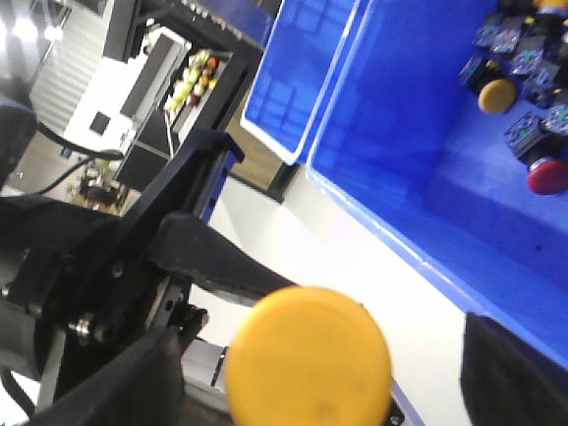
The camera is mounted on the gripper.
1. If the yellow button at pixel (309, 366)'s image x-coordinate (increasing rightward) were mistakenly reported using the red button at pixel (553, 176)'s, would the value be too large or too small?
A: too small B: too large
B: too large
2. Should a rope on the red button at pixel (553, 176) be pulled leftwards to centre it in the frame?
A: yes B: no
A: yes
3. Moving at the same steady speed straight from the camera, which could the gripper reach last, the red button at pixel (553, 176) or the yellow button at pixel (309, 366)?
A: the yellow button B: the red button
B: the red button
